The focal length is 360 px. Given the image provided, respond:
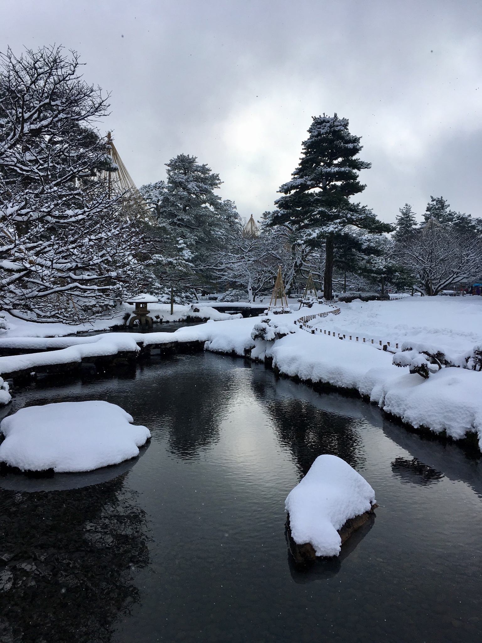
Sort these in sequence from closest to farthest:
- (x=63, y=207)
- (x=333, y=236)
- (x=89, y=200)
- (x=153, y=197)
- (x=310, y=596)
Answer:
(x=310, y=596)
(x=63, y=207)
(x=89, y=200)
(x=333, y=236)
(x=153, y=197)

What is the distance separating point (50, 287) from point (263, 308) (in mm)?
33238

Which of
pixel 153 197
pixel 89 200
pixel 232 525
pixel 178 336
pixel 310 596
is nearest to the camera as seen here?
pixel 310 596

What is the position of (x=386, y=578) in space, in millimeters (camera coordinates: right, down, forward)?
(2062, 3653, 5074)

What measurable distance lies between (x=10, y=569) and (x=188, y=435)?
17.6 feet

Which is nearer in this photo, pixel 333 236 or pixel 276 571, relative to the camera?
pixel 276 571

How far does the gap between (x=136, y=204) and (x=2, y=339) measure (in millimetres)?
18267

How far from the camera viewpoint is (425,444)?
955cm

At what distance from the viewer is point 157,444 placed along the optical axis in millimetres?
9680

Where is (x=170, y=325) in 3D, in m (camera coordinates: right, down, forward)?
(-6.71, 0.40, 34.00)

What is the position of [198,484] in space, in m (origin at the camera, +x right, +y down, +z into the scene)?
(-0.92, 3.49, 7.64)

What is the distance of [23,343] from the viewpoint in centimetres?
1831

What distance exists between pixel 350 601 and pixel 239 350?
1711 cm

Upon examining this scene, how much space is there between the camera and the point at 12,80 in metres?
8.77

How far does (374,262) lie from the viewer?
3188 cm

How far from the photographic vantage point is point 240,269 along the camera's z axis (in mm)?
44625

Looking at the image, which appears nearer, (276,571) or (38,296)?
(276,571)

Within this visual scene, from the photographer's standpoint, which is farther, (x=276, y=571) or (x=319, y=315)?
(x=319, y=315)

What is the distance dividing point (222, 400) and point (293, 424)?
341 centimetres

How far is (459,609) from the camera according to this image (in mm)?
4574

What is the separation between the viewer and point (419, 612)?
4531 mm

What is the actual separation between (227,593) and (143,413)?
794 centimetres

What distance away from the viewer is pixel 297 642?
417 cm
